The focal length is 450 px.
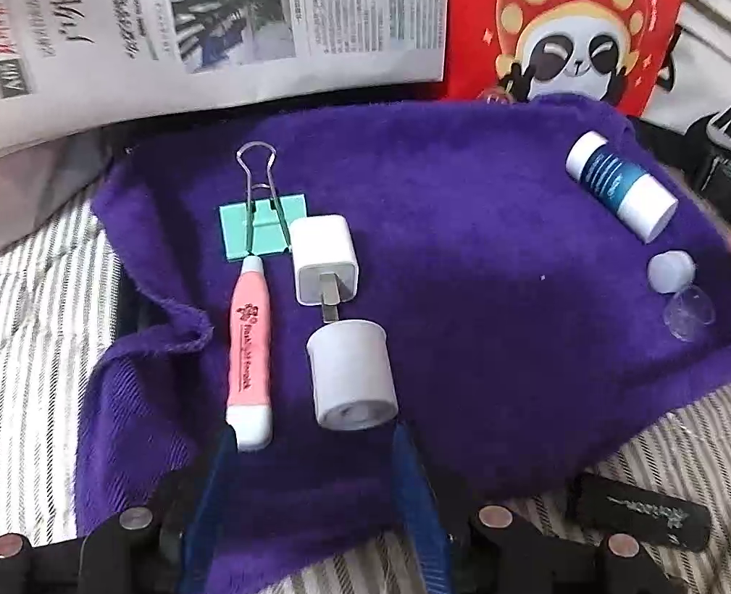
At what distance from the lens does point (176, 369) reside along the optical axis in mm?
153

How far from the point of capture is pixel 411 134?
25.8 centimetres

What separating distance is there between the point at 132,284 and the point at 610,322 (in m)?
0.223

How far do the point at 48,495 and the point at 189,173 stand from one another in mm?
178

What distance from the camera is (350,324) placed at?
0.158 meters

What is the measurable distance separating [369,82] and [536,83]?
13.0 cm

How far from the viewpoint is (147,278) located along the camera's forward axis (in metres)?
0.164

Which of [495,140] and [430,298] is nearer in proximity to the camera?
[430,298]

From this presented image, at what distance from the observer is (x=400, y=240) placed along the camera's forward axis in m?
0.224

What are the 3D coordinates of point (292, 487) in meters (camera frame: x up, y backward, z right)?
(-0.067, -0.144, -0.025)

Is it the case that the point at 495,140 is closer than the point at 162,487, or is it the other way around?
the point at 162,487

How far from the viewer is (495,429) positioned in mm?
165

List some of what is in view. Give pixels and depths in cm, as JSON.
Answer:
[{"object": "purple towel", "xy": [503, 324], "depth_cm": 19.6}, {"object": "white cylinder", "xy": [351, 375], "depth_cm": 14.7}, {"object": "pink pen", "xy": [250, 350], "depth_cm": 16.6}]

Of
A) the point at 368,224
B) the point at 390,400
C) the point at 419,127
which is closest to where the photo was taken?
the point at 390,400

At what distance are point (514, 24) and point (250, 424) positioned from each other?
27.9cm

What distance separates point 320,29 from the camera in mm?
204

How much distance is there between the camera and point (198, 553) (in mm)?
70

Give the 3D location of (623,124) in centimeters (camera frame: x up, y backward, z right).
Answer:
(12.7, -27.0, 19.3)
